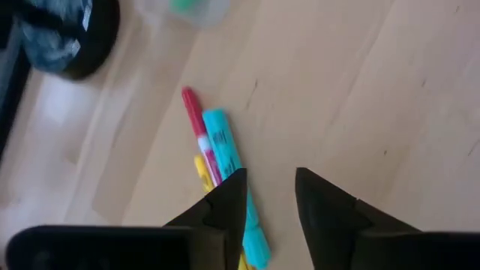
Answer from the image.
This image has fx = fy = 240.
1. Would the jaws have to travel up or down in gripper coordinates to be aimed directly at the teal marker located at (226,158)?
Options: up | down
down
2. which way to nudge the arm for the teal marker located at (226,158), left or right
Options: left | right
left
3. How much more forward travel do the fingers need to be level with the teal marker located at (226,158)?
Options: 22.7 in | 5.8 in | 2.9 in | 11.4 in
2.9 in
